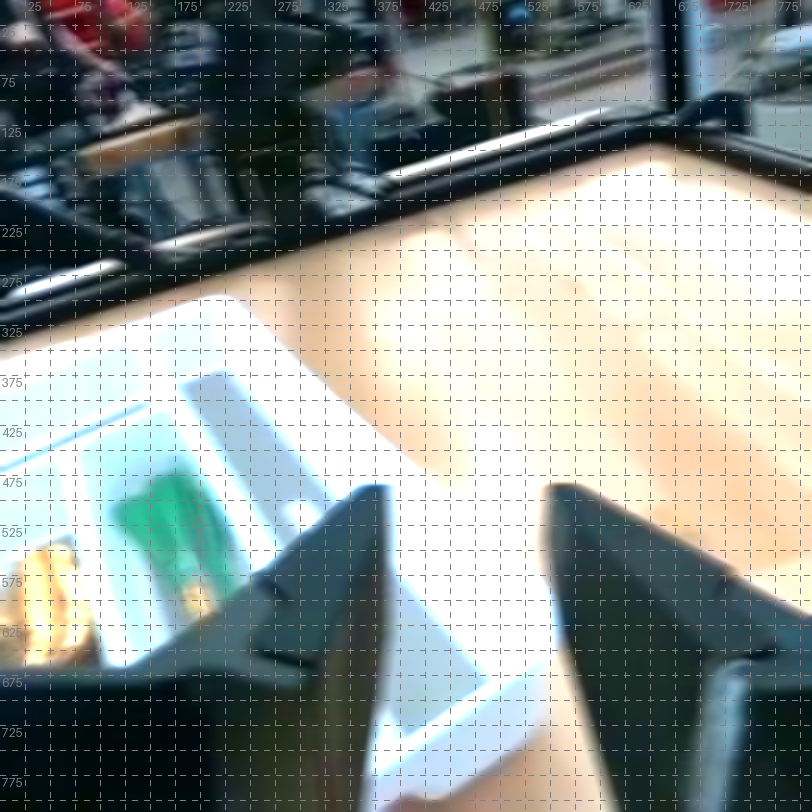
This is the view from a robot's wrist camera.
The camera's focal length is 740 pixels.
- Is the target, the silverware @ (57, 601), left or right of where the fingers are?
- left
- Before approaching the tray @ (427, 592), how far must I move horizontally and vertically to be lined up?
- 2 millimetres to the left and 114 millimetres down
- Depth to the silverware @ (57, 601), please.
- 292 millimetres
